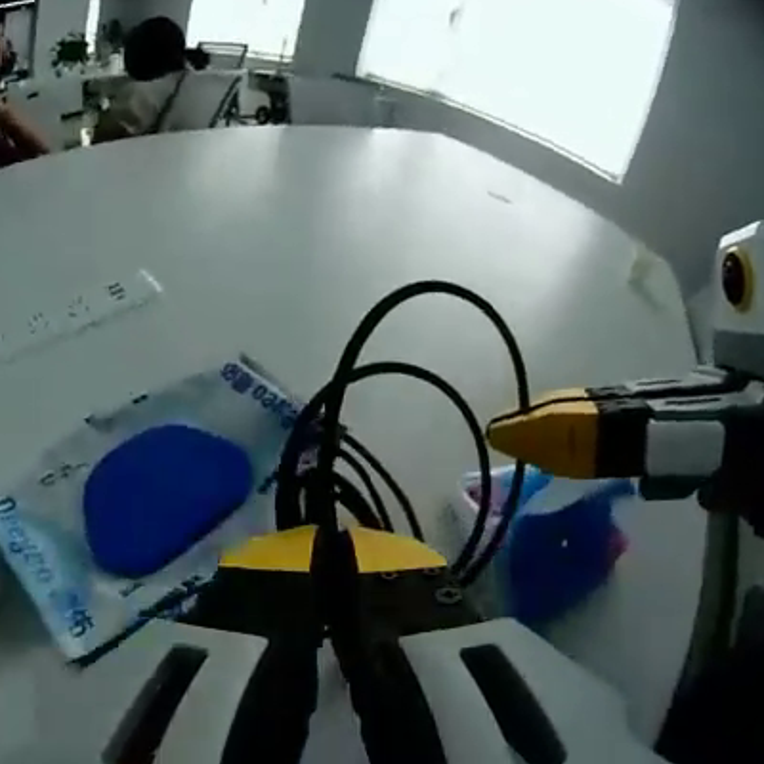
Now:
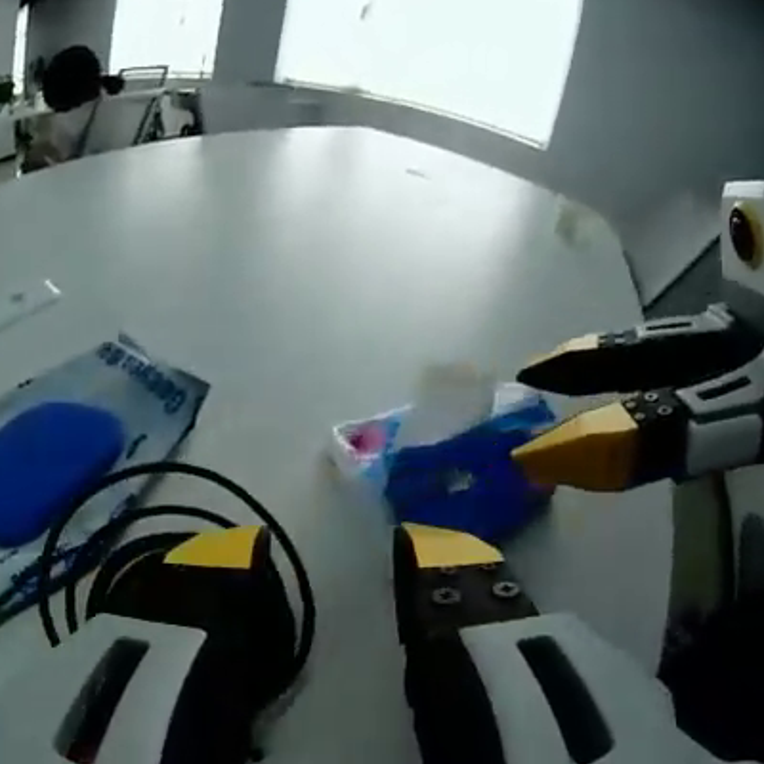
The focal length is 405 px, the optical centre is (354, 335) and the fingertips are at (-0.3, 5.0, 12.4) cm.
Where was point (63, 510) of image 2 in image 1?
[190, 543]
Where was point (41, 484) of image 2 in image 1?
[165, 515]
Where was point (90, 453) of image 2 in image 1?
[220, 487]
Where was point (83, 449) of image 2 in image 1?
[211, 482]
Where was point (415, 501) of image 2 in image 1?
[522, 564]
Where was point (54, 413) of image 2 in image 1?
[176, 437]
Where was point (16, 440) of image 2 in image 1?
[134, 463]
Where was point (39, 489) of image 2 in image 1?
[164, 521]
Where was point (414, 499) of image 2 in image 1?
[522, 562]
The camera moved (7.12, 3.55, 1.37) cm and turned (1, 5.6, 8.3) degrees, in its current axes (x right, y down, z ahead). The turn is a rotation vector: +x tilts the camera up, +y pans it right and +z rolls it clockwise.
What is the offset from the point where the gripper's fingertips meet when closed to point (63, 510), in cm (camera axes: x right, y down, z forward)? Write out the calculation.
Match in image 1: (190, 543)
Lens distortion: too large to triangulate
Depth by eye ≈ 16.5 cm
Right of the camera ≈ -16.0 cm
Down from the camera ≈ 9.7 cm
From the fingertips = (right, down, depth) − fingertips = (-16.0, 9.7, 16.5) − (-0.3, 5.0, 12.4) = (-15.7, 4.7, 4.1) cm
Between the fingers? no
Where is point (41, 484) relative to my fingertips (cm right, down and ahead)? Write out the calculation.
Match in image 1: (165, 515)
Lens distortion: too large to triangulate
Depth by eye ≈ 17.1 cm
Right of the camera ≈ -18.3 cm
Down from the camera ≈ 8.7 cm
From the fingertips = (right, down, depth) − fingertips = (-18.3, 8.7, 17.1) − (-0.3, 5.0, 12.4) = (-18.0, 3.7, 4.7) cm
Between the fingers? no
